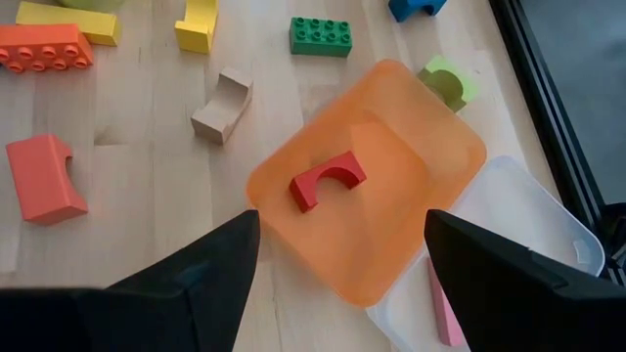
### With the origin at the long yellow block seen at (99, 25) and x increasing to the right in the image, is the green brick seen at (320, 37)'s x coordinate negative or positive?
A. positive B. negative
A. positive

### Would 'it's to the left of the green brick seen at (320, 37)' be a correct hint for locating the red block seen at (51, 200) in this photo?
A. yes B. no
A. yes

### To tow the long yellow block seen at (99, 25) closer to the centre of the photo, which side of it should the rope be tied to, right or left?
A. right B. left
A. right

